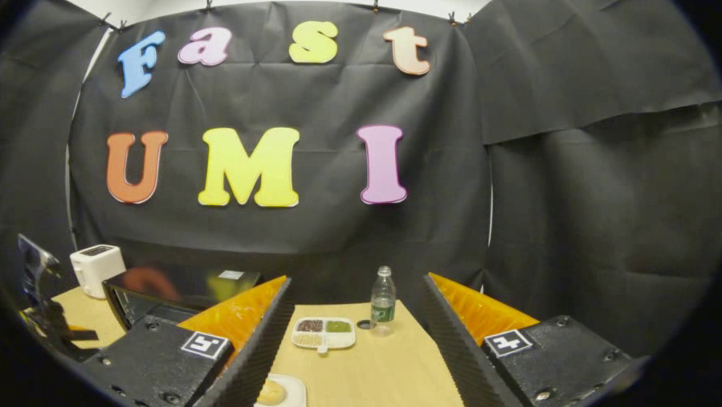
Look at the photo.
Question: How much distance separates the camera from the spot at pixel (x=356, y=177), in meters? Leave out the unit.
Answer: 0.879

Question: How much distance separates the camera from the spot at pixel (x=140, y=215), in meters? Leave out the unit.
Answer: 0.703

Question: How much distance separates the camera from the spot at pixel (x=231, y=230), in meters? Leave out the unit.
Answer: 0.794

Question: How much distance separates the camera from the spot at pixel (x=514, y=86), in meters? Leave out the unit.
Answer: 0.729

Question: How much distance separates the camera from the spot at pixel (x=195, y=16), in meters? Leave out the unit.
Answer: 0.683

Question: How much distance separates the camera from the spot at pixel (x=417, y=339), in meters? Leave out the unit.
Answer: 0.586

